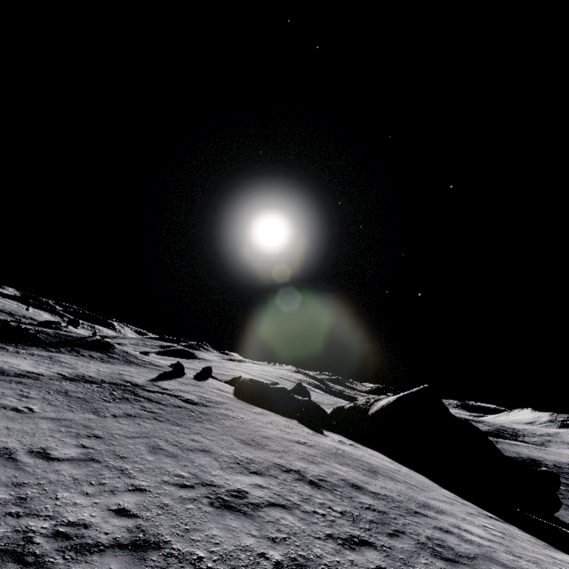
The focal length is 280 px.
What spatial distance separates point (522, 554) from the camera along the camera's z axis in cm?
879

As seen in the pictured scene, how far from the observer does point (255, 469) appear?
33.5 feet

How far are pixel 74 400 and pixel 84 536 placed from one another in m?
10.9

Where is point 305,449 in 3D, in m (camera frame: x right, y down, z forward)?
(1.04, 8.22, 14.18)

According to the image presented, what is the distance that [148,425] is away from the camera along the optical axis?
12539 mm

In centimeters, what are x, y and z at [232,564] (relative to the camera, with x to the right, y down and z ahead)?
(-98, 528, 538)

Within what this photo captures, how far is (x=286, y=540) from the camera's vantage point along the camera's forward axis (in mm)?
6441

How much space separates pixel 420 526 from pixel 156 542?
7791mm

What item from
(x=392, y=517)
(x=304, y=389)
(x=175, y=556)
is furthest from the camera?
(x=304, y=389)

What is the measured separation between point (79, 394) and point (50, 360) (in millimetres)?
11249

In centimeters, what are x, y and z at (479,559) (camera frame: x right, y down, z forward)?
(521, 734, 759)

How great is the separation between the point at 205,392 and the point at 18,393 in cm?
1268

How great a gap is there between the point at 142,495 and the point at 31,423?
6.21m

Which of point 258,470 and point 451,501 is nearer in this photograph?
point 258,470

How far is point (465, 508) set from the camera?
12461mm

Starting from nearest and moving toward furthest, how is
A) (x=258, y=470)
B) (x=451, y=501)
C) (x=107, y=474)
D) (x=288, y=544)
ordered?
1. (x=288, y=544)
2. (x=107, y=474)
3. (x=258, y=470)
4. (x=451, y=501)

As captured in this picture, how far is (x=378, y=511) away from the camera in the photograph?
914 centimetres

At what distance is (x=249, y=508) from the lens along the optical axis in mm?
7496

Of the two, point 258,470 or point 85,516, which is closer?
point 85,516

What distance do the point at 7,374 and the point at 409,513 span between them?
21.2 metres

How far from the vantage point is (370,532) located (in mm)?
7668

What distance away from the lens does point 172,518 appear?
6.37 metres

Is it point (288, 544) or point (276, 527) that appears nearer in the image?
point (288, 544)
